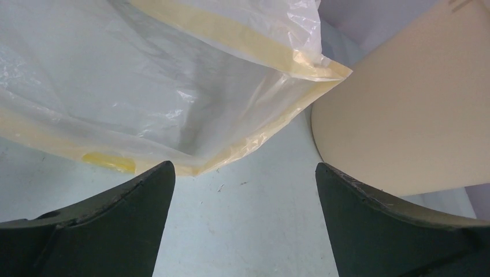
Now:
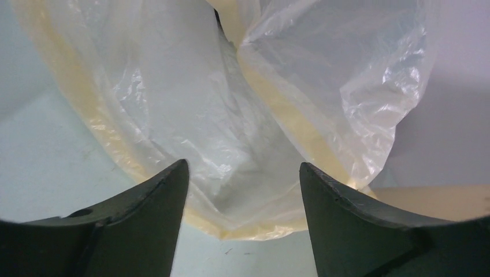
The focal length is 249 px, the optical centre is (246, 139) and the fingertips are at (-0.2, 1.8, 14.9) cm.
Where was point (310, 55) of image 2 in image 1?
out of view
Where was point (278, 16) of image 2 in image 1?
out of view
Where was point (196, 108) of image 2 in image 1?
[110, 67]
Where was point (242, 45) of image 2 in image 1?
out of view
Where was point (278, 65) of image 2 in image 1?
out of view
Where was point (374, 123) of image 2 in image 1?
out of view
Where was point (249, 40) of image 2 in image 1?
out of view
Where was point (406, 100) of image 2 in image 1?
out of view
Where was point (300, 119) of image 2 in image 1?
[215, 21]
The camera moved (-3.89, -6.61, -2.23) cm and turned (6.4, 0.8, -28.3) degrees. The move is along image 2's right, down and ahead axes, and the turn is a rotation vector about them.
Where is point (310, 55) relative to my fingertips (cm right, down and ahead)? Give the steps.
In image 1: out of view, so can't triangulate
Depth: about 24.3 cm
Right of the camera = (x - centre x) * depth / focal length = (310 - 246) * 24.3 / 249 = 6.2 cm
Down from the camera = (y - centre y) * depth / focal length = (55 - 139) * 24.3 / 249 = -8.2 cm
From the fingertips = (right, down, depth) - fingertips = (6.2, -8.2, 24.3) - (-0.2, 1.8, 14.9) = (6.4, -10.0, 9.4) cm
Between the fingers? no
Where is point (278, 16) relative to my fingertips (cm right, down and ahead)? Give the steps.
In image 1: out of view, so can't triangulate
Depth: about 22.5 cm
Right of the camera = (x - centre x) * depth / focal length = (278 - 246) * 22.5 / 249 = 2.9 cm
Down from the camera = (y - centre y) * depth / focal length = (16 - 139) * 22.5 / 249 = -11.1 cm
From the fingertips = (right, down, depth) - fingertips = (2.9, -11.1, 22.5) - (-0.2, 1.8, 14.9) = (3.1, -12.9, 7.6) cm
Between the fingers? no
